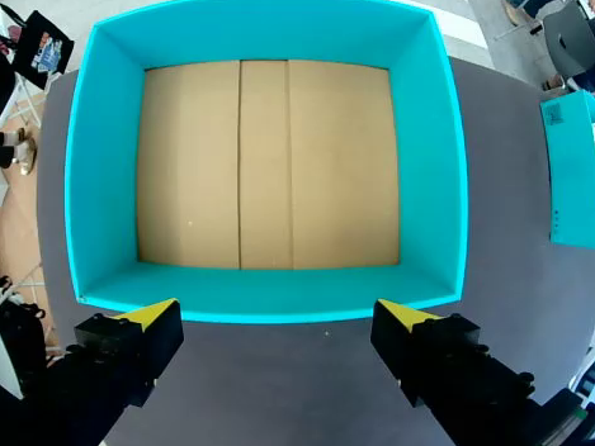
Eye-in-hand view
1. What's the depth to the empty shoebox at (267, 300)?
~9.1 in.
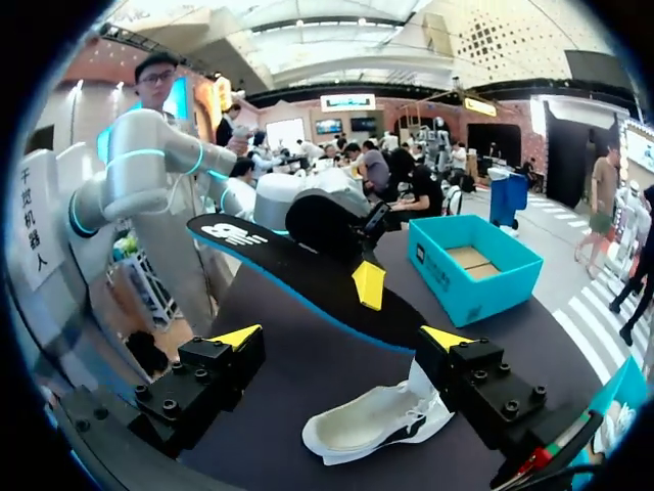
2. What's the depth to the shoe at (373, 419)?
~9.4 in.
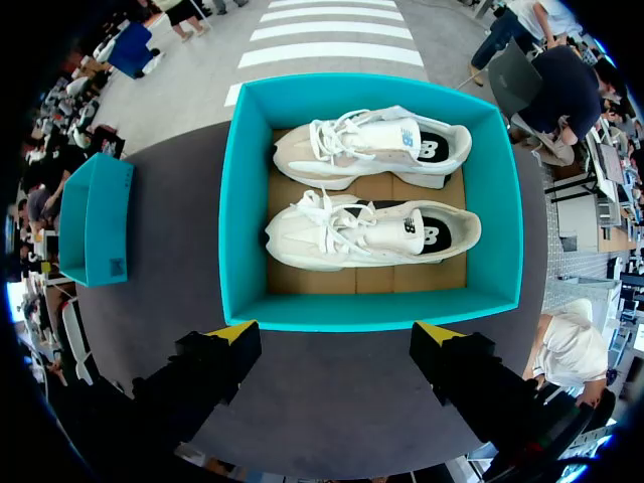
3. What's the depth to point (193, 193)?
~13.2 in.
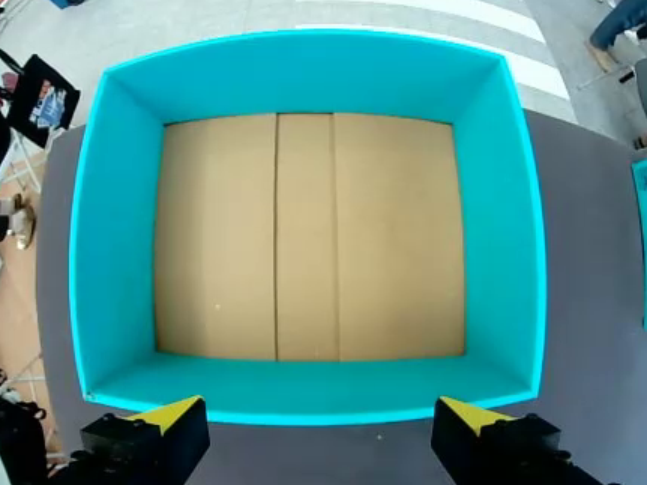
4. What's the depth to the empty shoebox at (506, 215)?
~9.8 in.
